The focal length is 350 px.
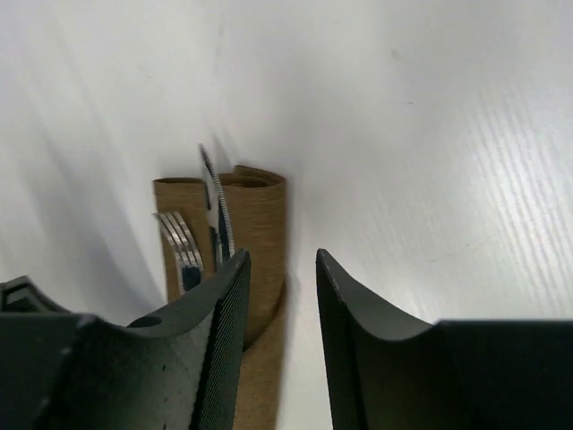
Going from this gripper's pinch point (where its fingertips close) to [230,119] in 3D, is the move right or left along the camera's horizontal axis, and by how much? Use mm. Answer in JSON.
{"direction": "left", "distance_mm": 35}

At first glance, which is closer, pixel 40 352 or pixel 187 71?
pixel 40 352

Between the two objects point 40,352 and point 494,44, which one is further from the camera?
point 494,44

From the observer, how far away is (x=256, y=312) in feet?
0.77

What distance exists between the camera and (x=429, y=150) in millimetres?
200

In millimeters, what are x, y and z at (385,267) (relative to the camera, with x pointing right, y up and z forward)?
(62, -33, 221)

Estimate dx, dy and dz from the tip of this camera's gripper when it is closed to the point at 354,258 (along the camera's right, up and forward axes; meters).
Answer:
(0.046, -0.010, 0.077)

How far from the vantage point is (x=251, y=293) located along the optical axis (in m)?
0.23

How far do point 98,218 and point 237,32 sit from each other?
18.2cm

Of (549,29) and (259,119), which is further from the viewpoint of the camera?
(259,119)

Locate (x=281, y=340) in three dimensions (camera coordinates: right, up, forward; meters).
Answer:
(-0.004, -0.089, 0.246)

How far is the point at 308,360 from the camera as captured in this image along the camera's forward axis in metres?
0.25

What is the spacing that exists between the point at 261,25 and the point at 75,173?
0.624 feet

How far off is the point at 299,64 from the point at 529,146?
13.6 centimetres

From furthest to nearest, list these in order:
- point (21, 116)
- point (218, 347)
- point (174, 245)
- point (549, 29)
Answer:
1. point (21, 116)
2. point (174, 245)
3. point (549, 29)
4. point (218, 347)

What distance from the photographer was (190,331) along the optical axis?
0.06 metres

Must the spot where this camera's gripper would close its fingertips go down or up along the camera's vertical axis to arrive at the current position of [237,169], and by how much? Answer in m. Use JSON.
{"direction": "up", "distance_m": 0.048}

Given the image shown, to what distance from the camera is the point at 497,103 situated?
0.606 feet

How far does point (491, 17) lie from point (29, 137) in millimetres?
343

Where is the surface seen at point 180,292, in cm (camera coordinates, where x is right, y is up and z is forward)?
(-8.1, -5.9, 26.5)

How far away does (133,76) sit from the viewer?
0.816 feet

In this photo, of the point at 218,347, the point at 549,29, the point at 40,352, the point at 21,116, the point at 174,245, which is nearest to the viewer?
the point at 40,352

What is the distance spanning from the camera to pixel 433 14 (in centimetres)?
18.6

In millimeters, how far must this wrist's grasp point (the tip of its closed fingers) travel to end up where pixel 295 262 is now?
91

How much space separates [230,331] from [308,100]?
16.3 centimetres

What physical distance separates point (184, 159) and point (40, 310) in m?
0.13

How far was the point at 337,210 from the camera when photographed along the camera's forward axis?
0.732 feet
